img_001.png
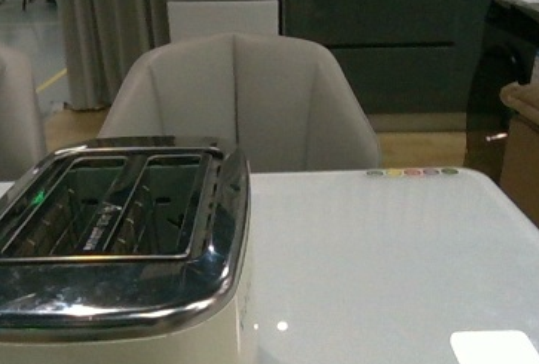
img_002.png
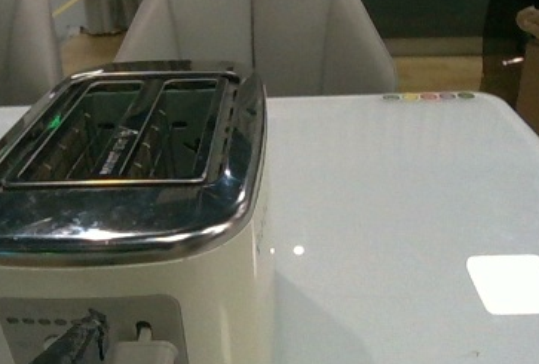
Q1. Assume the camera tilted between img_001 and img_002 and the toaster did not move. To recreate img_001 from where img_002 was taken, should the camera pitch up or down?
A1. up

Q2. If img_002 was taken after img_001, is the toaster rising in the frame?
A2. yes

